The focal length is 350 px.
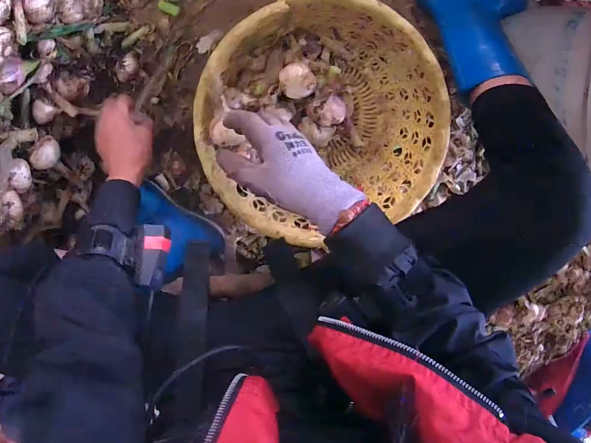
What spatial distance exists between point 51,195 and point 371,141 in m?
0.535

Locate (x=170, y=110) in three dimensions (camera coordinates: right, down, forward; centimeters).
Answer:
(-19.7, -17.5, 50.8)

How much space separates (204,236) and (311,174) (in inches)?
10.01

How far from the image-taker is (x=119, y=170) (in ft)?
1.204

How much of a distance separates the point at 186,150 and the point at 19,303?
376mm

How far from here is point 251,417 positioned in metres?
0.190

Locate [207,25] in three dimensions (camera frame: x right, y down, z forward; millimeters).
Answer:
(-126, -296, 453)

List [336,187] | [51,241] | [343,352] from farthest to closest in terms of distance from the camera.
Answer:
[51,241] > [336,187] > [343,352]

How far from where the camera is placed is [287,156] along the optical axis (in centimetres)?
30.9

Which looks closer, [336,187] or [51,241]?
[336,187]

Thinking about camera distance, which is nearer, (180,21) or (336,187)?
(336,187)

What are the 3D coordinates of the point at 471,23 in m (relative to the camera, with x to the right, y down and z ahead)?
(0.281, -0.282, 0.416)

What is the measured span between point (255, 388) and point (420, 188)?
35.7 cm

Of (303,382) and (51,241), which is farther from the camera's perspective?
(51,241)

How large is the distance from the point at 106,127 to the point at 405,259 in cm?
36.2

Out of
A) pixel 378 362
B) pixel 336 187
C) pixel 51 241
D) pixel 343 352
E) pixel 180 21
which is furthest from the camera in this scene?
pixel 51 241

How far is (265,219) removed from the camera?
1.658 feet

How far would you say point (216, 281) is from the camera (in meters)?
0.442

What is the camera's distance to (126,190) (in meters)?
0.365

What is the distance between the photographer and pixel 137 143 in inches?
15.11

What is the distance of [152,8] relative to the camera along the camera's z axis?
41.7cm

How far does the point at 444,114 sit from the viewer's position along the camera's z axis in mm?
422

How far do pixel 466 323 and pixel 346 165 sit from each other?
1.145ft
